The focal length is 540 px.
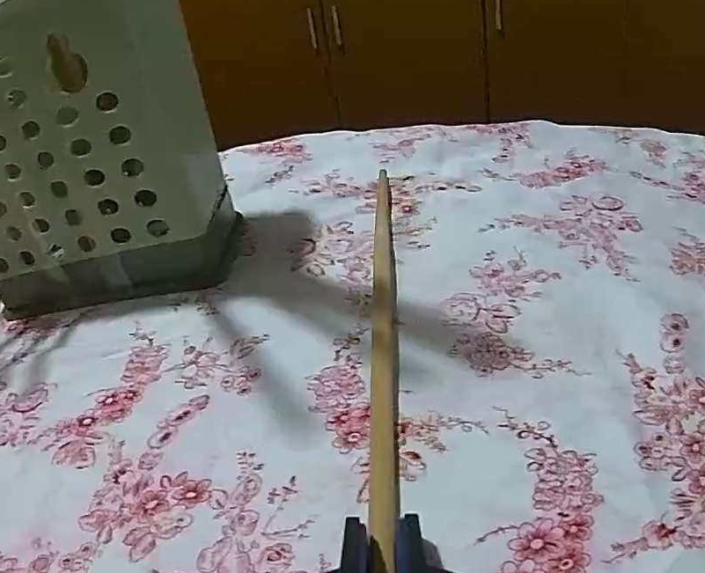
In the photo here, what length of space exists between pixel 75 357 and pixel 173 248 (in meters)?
0.061

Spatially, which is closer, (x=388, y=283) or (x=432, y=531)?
(x=432, y=531)

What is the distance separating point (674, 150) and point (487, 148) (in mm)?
124

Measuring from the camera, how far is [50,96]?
170 millimetres

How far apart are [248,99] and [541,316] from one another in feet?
4.305

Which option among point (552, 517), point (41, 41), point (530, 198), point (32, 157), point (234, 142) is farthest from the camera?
point (234, 142)

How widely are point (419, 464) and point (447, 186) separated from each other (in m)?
0.164

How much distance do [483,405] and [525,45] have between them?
129.4cm

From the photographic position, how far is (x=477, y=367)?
0.167m

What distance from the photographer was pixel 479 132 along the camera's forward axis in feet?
1.032

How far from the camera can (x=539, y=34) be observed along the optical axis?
118.7 cm

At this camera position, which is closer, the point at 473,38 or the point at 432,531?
the point at 432,531

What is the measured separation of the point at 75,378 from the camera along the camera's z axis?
0.193 metres

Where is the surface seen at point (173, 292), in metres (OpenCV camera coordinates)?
(-0.077, 0.001, 0.227)

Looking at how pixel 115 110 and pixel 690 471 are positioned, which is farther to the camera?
pixel 115 110

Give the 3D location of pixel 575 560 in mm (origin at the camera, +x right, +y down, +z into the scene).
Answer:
(54, 64, 110)

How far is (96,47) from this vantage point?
0.160m

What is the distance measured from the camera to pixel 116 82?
0.169 meters

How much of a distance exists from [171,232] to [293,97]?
1225mm

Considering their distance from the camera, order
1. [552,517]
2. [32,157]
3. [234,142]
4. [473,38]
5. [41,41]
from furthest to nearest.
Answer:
[234,142]
[473,38]
[32,157]
[41,41]
[552,517]

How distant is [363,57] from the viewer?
49.94 inches

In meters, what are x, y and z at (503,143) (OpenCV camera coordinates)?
(0.086, -0.086, 0.303)

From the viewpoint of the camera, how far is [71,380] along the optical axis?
193mm
